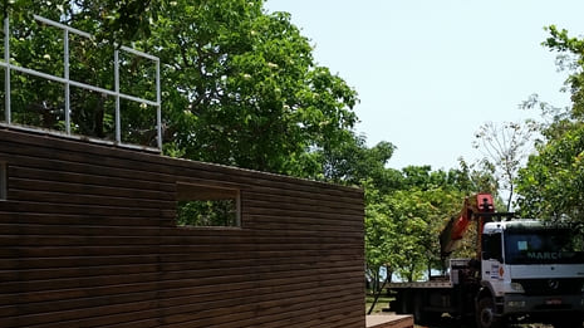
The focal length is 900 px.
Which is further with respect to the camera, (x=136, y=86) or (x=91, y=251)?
(x=136, y=86)

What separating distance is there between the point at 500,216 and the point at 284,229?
10.8m

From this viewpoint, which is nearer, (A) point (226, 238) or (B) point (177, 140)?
(A) point (226, 238)

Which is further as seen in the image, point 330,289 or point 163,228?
point 330,289

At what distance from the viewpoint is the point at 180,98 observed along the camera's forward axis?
82.7 ft

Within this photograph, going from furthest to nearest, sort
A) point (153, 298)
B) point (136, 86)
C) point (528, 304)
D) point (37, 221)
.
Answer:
point (136, 86) → point (528, 304) → point (153, 298) → point (37, 221)

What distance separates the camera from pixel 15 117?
82.9 ft

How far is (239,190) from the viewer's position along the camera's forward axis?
13987 millimetres

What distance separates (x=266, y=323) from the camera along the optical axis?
1459 centimetres

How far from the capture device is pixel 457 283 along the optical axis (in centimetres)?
2422

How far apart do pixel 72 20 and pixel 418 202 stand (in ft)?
67.1

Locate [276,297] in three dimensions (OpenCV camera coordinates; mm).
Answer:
(-254, 2232, 15030)

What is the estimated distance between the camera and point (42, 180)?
381 inches

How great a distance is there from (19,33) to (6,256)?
1691 cm

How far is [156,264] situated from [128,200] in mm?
1007

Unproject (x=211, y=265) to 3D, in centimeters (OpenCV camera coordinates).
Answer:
(-115, 146, 1295)

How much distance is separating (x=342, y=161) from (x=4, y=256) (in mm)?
56546

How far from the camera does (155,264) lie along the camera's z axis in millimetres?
11620

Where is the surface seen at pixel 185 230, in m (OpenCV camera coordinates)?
(-1.46, 0.92, 12.40)

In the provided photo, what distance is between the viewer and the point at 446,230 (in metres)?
26.7

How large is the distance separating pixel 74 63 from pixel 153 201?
14157mm

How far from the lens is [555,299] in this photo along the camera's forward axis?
69.5 ft

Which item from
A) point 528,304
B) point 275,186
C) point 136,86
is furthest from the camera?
point 136,86
